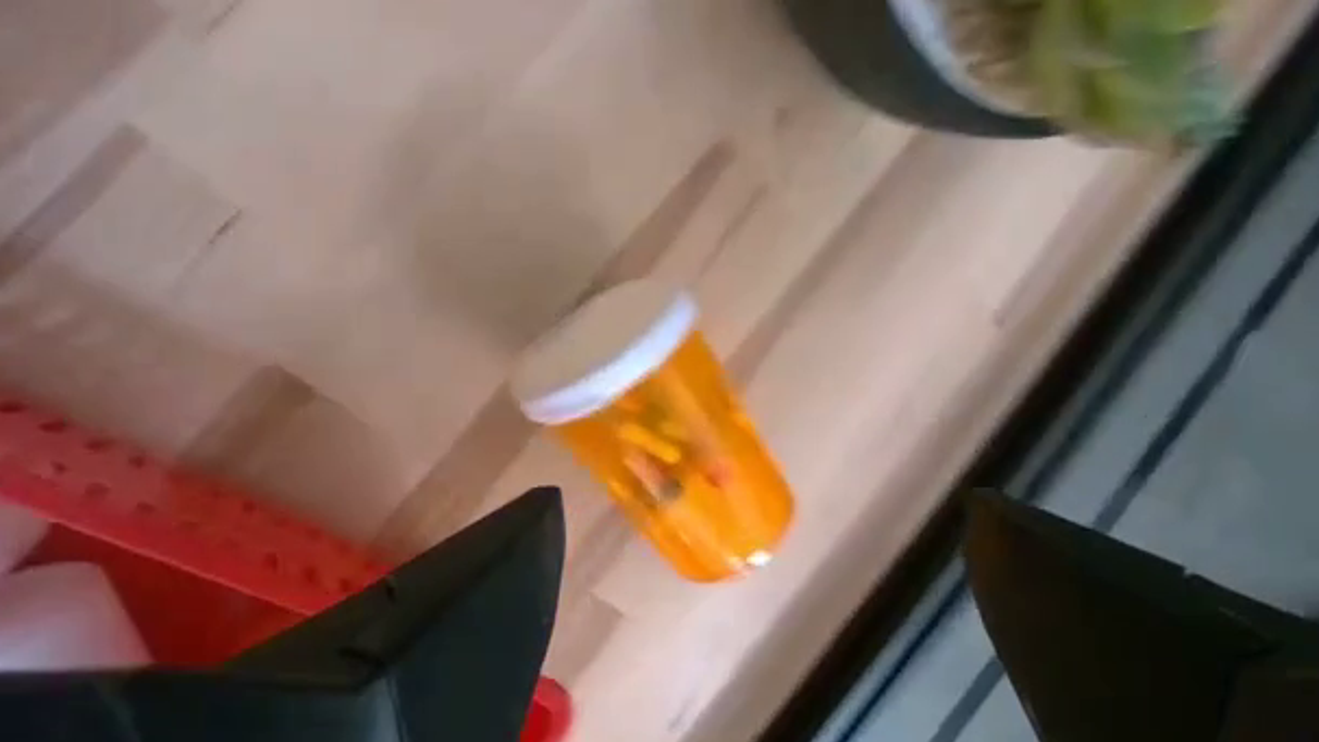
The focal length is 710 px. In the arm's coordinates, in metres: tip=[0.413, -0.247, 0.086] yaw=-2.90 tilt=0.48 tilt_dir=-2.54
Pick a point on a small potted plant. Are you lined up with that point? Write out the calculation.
Small potted plant: at (1093, 68)
Spot straight below the gripper: (660, 436)
Gap right in the picture ≈ 0.066 m
Gap up in the picture ≈ 0.072 m
Picture right, in the arm's axes = (cos(yaw), sin(yaw)) = (cos(-2.90), sin(-2.90)) = (-0.971, -0.239)
Picture up, in the arm's axes = (-sin(yaw), cos(yaw)) = (0.239, -0.971)
Move = gap right × picture right + gap up × picture up = 0.066 × (-0.971, -0.239) + 0.072 × (0.239, -0.971) = (-0.047, -0.086) m
New position = tip + move = (0.413, -0.247) + (-0.047, -0.086) = (0.366, -0.333) m
Distance to move = √((-0.047)² + (-0.086)²) = 0.098 m
Lined up (within 0.02 m)? 0.098 ≥ 0.02, so no
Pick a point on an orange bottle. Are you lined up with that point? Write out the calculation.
Orange bottle: at (619, 381)
Spot straight below the gripper: (660, 436)
Gap right in the picture ≈ -0.010 m
Gap up in the picture ≈ 0.013 m
Picture right, in the arm's axes = (cos(yaw), sin(yaw)) = (cos(-2.90), sin(-2.90)) = (-0.971, -0.239)
Picture up, in the arm's axes = (-sin(yaw), cos(yaw)) = (0.239, -0.971)
Move = gap right × picture right + gap up × picture up = -0.010 × (-0.971, -0.239) + 0.013 × (0.239, -0.971) = (0.013, -0.010) m
New position = tip + move = (0.413, -0.247) + (0.013, -0.010) = (0.426, -0.257) m
Distance to move = √(0.013² + (-0.010)²) = 0.016 m
Lined up (within 0.02 m)? 0.016 < 0.02, so yes
